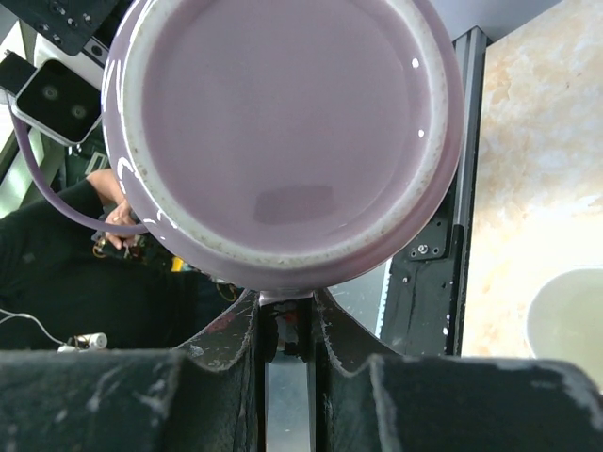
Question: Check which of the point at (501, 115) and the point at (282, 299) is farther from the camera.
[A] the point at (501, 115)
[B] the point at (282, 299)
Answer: A

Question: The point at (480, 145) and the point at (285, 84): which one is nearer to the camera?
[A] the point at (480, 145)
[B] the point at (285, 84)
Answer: B

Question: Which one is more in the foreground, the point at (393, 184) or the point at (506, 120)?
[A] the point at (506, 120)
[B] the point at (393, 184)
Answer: B

